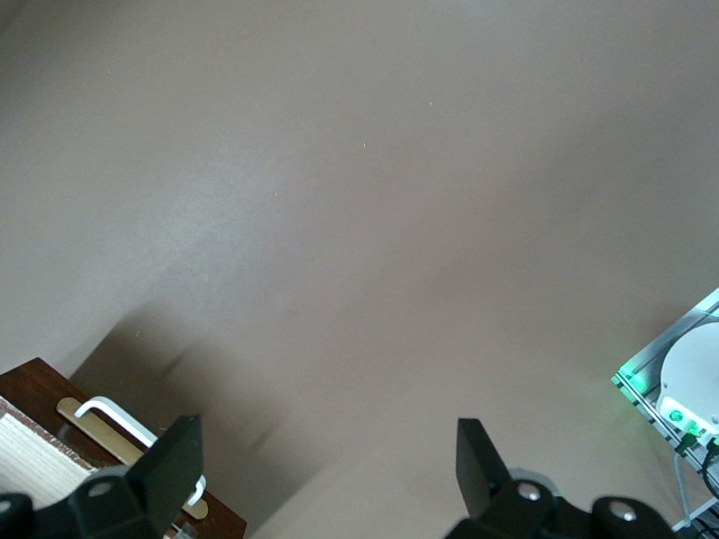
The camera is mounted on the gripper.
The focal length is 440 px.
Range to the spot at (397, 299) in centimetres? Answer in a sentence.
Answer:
Seen from the camera, the spot at (397, 299) lies at a depth of 59.7 centimetres.
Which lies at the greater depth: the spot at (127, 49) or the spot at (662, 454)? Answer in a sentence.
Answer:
Seen from the camera, of the spot at (127, 49) and the spot at (662, 454) the further one is the spot at (662, 454).
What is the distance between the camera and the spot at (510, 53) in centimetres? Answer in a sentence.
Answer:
The range from the camera to the spot at (510, 53) is 53.5 centimetres.
